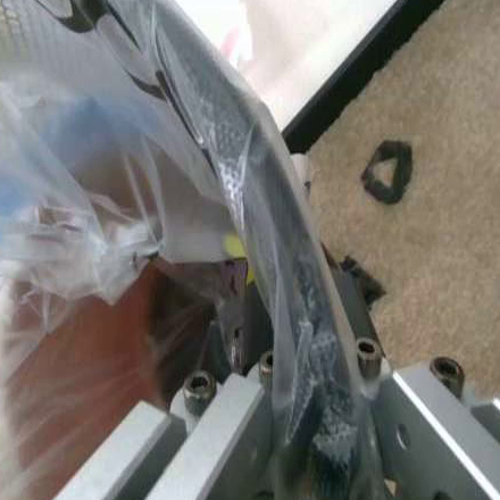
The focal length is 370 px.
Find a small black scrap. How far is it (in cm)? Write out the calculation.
Position in the image: (389, 149)
Edges: (370, 161), (409, 179)
Span in pixels = √((409 - 370)² + (179 - 161)²) = 43 px
Physical span ≈ 5.3 cm
Depth = focal length × physical span / span in pixels = 370 × 5.3 / 43 = 45.6 cm
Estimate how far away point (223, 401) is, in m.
0.078
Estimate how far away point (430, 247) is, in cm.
41.0
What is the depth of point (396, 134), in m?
0.472
